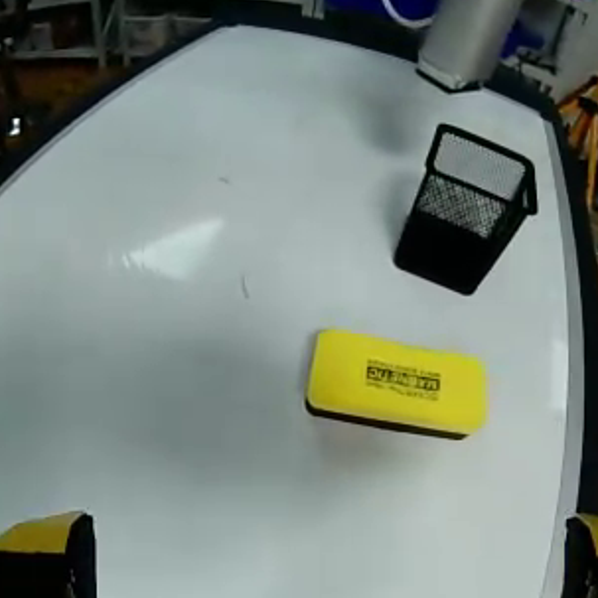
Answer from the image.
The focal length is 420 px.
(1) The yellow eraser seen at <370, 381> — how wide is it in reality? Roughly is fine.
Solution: 2 in
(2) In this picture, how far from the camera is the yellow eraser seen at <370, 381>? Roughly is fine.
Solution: 9 in
